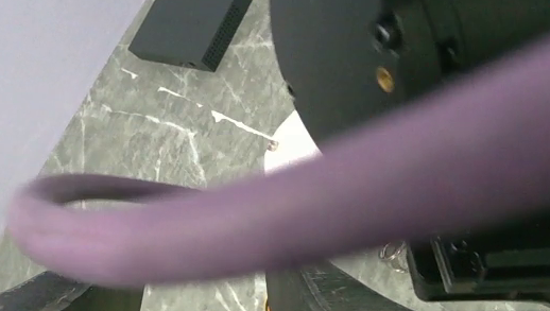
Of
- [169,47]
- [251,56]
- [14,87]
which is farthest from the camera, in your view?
[14,87]

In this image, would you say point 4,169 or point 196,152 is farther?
point 4,169

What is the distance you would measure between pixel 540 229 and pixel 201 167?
1.161ft

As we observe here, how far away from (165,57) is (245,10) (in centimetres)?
11.6

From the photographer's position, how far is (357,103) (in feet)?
0.30

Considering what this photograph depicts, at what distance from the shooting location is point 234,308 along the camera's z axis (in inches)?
15.17

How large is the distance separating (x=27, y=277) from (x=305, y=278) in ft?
1.96

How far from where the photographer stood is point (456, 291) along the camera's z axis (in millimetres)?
165

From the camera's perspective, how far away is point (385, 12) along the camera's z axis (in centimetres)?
7.4

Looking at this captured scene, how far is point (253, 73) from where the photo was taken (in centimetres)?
49.3

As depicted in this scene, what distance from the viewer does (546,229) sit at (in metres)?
0.16

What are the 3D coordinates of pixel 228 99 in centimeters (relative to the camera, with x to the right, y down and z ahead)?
(-5.1, -6.1, 49.7)

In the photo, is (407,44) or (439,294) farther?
(439,294)

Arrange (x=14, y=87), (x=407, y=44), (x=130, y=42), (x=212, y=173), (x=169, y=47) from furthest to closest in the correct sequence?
(x=130, y=42) → (x=14, y=87) → (x=169, y=47) → (x=212, y=173) → (x=407, y=44)

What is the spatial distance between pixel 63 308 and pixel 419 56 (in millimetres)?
70

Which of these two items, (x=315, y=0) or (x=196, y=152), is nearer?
(x=315, y=0)

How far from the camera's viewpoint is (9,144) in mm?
621

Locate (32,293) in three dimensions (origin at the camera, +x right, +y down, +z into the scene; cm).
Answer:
(-4.4, 2.5, 7.8)

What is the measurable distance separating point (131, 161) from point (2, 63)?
0.767 ft

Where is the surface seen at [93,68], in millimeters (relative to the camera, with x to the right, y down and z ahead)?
(-275, -132, 673)

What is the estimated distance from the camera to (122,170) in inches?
21.56

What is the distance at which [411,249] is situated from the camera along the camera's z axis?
18.3 centimetres

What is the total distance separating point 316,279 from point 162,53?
20.16 inches
